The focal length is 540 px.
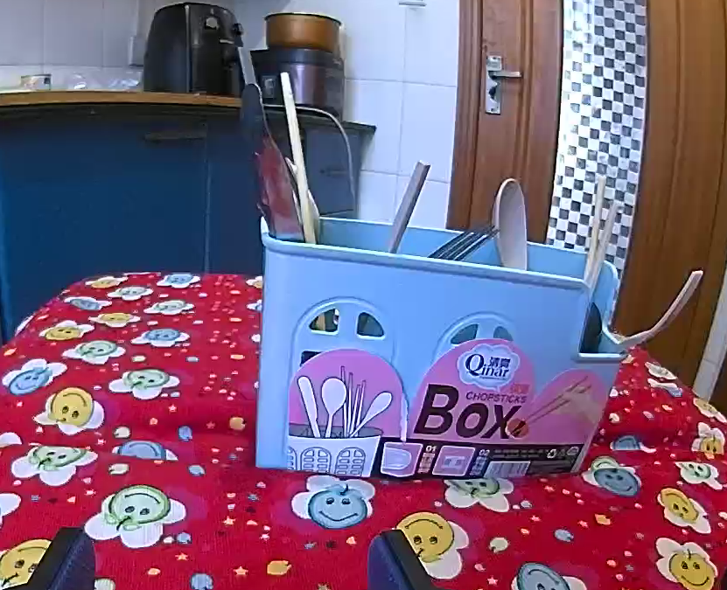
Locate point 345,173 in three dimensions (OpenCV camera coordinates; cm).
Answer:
(-4.3, -35.9, 157.7)

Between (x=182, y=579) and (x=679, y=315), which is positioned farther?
(x=679, y=315)

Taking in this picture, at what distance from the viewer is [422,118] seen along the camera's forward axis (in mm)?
1598

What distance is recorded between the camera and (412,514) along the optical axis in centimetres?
22.3

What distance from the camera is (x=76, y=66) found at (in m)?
1.17

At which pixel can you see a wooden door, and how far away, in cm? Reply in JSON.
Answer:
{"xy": [599, 88], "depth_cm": 138.3}

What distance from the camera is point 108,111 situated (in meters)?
0.73

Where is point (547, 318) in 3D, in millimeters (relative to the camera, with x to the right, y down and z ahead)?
(84, 8, 236)

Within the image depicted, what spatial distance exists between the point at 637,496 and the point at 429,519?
128 millimetres

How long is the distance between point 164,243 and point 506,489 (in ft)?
2.68

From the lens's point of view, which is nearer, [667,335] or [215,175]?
[215,175]

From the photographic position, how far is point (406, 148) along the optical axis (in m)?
1.64

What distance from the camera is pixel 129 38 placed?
130.9cm

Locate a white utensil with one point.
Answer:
[665,320]

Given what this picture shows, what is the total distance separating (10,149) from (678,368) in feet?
5.56

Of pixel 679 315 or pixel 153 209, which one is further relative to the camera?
pixel 679 315

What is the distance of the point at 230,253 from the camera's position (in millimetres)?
1125

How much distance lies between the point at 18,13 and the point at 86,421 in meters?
1.21

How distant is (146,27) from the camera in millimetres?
1360
